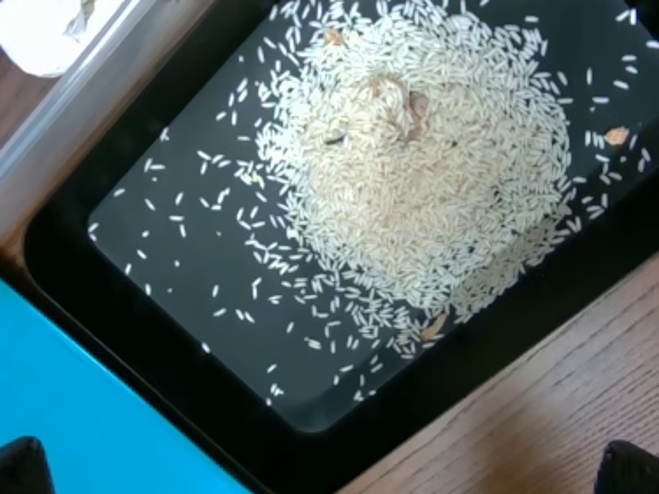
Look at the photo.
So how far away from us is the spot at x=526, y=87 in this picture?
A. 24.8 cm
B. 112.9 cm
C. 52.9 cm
A.
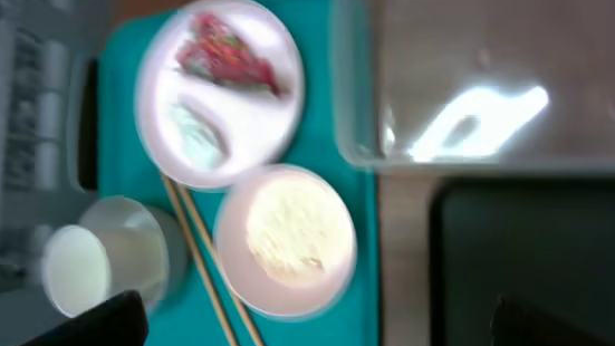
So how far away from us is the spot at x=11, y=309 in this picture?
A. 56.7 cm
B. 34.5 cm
B.
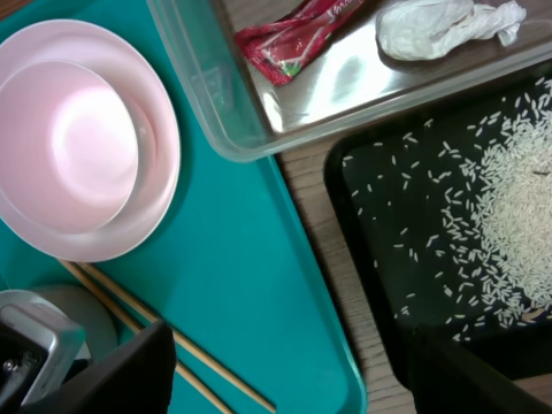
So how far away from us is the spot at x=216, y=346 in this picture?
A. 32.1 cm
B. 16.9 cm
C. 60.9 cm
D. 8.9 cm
A.
